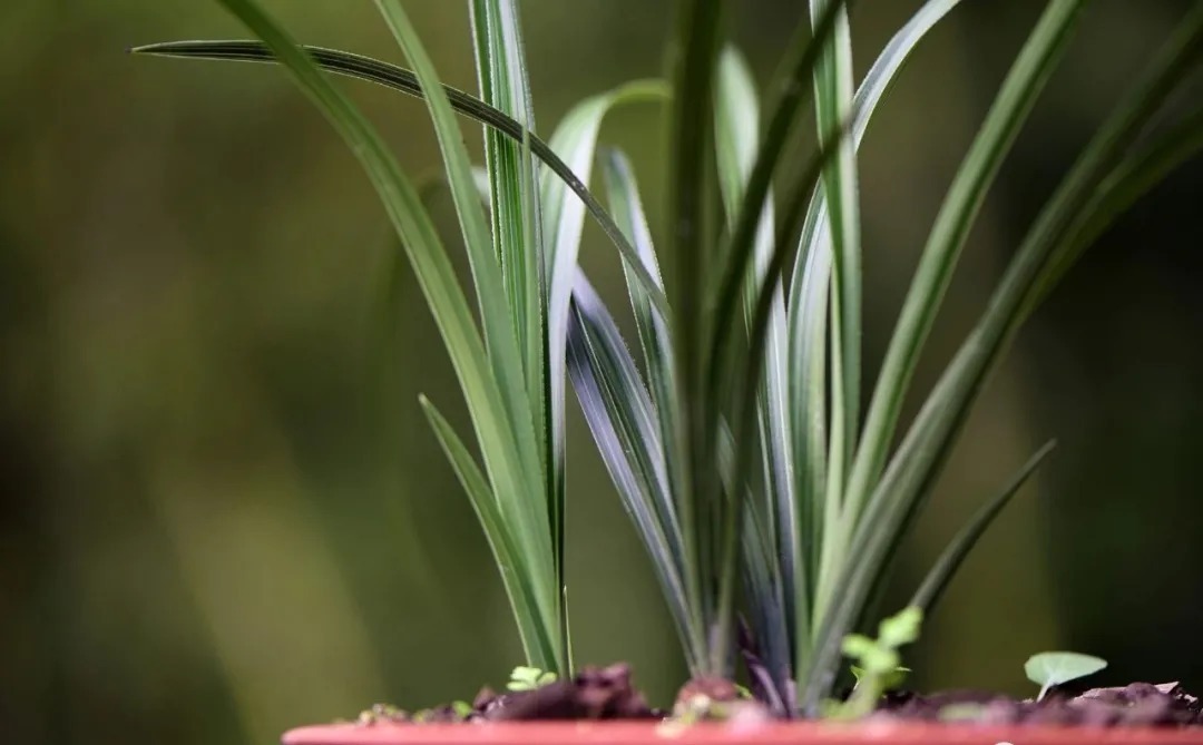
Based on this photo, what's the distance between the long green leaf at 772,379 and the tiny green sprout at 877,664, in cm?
11.0
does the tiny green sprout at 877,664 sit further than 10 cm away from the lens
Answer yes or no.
yes
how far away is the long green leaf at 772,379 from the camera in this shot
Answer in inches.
14.1
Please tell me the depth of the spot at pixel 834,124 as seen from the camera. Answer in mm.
355
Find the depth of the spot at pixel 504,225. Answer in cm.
36.1
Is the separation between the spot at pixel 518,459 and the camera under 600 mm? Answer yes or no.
yes
